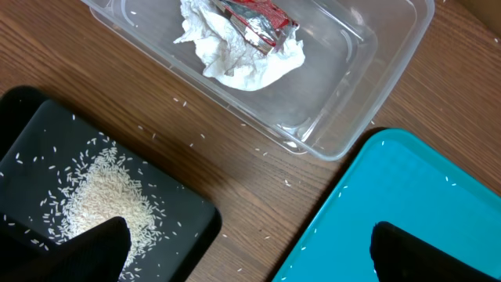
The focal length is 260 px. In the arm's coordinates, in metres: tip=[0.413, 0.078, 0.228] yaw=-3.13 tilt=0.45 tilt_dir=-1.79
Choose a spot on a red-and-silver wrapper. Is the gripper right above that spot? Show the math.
Red-and-silver wrapper: at (263, 23)
Going straight down, the gripper lands at: (230, 163)
Error right in the image ≈ 0.031 m
Error up in the image ≈ 0.154 m
Image right, in the arm's axes = (cos(yaw), sin(yaw)) = (cos(-3.13), sin(-3.13)) = (-1.000, -0.012)
Image up, in the arm's axes = (-sin(yaw), cos(yaw)) = (0.012, -1.000)
Move = error right * image right + error up * image up = 0.031 * (-1.000, -0.012) + 0.154 * (0.012, -1.000) = (-0.029, -0.154) m
Goal = tip + move = (0.413, 0.078) + (-0.029, -0.154) = (0.384, -0.076) m
Length of the move = sqrt((-0.029)^2 + (-0.154)^2) = 0.157 m
Lined up (within 0.02 m)? 0.157 >= 0.02, so no
